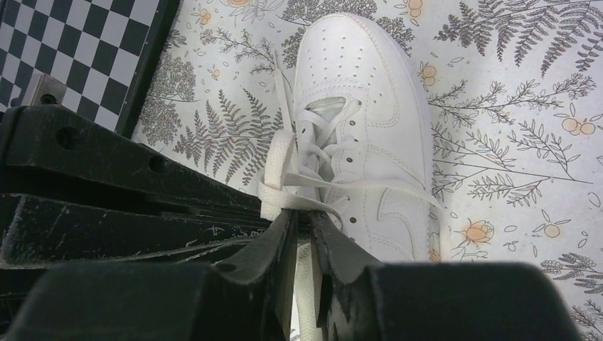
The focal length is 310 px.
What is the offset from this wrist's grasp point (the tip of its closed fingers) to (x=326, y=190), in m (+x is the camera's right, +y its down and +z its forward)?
(0.013, -0.009, 0.029)

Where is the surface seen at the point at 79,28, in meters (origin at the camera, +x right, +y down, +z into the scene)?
(-0.281, -0.182, 0.380)

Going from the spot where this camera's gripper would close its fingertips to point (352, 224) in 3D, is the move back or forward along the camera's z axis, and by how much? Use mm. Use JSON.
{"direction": "forward", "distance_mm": 23}

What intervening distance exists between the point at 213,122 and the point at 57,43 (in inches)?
10.22

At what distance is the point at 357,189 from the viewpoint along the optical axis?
0.179m

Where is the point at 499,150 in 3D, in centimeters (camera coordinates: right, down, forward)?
(14.9, -1.8, 23.3)

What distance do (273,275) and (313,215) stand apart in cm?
6.2

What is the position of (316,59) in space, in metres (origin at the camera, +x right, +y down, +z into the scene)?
(0.008, -0.083, 0.222)

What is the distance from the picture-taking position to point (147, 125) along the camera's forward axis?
1.191ft

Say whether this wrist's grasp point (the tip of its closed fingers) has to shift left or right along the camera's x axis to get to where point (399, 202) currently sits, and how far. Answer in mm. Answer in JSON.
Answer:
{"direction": "right", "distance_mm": 59}

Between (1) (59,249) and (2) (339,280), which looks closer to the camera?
(2) (339,280)

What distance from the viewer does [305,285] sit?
18.2cm

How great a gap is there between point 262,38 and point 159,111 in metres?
0.149

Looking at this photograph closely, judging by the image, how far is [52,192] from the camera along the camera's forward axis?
0.335 feet

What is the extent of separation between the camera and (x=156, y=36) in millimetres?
337

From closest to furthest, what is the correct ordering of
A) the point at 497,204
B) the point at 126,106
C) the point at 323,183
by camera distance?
the point at 323,183
the point at 497,204
the point at 126,106

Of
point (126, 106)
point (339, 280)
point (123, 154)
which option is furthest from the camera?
point (126, 106)

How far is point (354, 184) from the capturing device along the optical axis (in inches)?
7.01

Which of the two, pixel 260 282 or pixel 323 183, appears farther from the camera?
pixel 323 183

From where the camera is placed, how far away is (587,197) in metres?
0.213

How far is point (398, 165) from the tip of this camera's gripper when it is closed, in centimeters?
8.1

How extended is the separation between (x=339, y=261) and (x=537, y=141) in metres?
0.222

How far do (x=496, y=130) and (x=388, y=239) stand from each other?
134mm

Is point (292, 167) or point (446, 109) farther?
point (446, 109)

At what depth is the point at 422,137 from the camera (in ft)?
0.704

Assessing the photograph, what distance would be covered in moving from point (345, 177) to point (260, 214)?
0.203 ft

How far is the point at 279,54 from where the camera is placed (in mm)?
302
